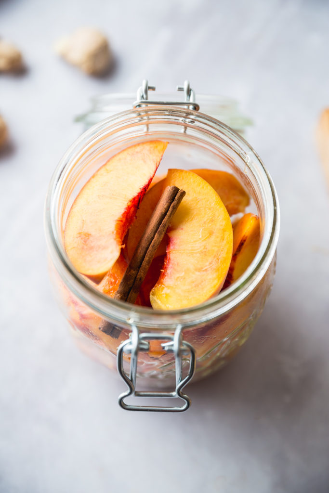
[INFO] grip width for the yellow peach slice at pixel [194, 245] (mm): 27
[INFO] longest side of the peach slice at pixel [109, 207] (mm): 64
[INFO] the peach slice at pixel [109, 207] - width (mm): 26
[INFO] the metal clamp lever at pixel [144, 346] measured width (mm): 32
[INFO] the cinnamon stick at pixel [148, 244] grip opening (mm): 9
